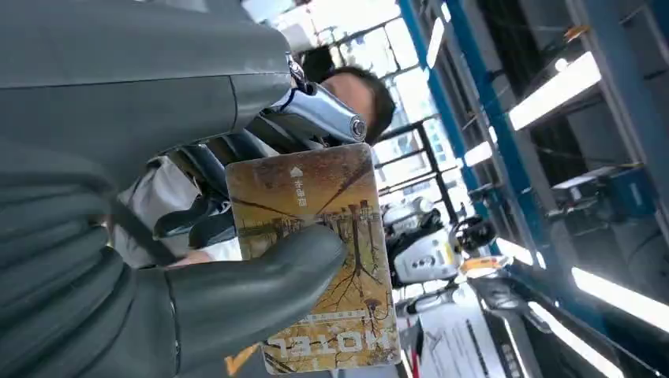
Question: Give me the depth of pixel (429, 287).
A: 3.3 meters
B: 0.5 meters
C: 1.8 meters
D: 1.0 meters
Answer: C

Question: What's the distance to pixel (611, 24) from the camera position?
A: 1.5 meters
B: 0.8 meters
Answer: A

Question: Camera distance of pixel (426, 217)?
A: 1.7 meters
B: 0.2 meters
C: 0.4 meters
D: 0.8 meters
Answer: A

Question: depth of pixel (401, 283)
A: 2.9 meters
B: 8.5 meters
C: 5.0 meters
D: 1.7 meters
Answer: D

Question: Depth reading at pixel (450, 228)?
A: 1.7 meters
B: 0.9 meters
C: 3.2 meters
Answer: A

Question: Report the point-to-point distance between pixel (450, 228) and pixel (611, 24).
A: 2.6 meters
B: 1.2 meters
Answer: B

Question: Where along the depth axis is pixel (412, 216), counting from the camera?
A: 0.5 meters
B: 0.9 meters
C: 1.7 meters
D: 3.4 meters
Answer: C

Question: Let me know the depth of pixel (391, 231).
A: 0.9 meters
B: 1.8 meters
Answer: B

